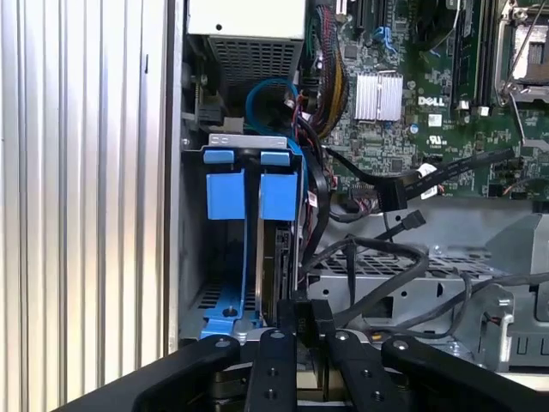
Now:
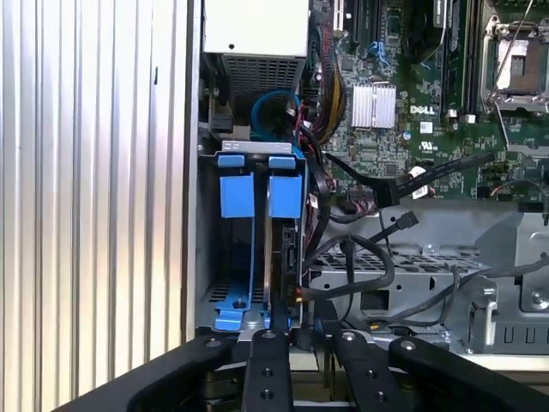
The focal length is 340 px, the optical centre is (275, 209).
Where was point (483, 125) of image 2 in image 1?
[497, 118]
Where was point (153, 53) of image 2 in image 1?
[144, 40]
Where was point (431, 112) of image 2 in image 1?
[441, 103]
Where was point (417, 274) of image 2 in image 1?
[424, 279]
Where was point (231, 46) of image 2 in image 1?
[218, 27]
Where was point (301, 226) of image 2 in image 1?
[297, 227]
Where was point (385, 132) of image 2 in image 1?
[391, 125]
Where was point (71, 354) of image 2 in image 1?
[59, 357]
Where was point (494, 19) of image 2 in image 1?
[511, 2]
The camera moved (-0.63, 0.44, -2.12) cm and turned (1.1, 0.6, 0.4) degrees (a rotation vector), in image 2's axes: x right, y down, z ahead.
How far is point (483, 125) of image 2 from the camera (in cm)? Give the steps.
In image 1: (497, 118)
Lens distortion: small
With the camera's turn undone = (497, 118) rotated by (-1.1, -0.6, -0.4) degrees = (490, 124)
Disparity in x = 490 - 483 = 7 px, too small to triangulate
Estimated depth ≈ 35.4 cm
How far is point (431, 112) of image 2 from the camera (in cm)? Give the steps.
In image 1: (441, 103)
Lens distortion: small
With the camera's turn undone = (441, 103) rotated by (-1.1, -0.6, -0.4) degrees = (435, 110)
Disparity in x = 435 - 431 = 4 px, too small to triangulate
Estimated depth ≈ 35.1 cm
